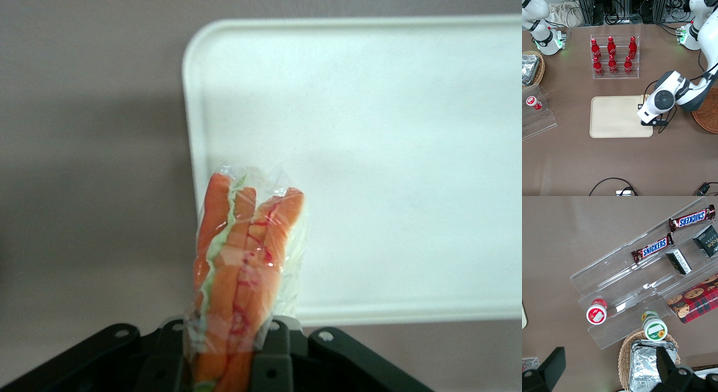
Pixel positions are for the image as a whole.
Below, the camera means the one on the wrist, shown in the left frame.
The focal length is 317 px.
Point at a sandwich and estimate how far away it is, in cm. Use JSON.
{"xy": [245, 261], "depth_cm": 12.3}
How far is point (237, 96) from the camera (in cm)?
23.8
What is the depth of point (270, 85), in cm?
23.6
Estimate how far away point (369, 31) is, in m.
0.224
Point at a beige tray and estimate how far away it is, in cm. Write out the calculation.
Pixel: (367, 163)
Endpoints: (351, 18), (357, 324)
Span in the image = √((357 - 351)² + (324 - 18)²) = 306 px
Actual span ≈ 27.7 cm
Depth = focal length · actual span / span in the image = 317 · 27.7 / 306 = 28.7 cm
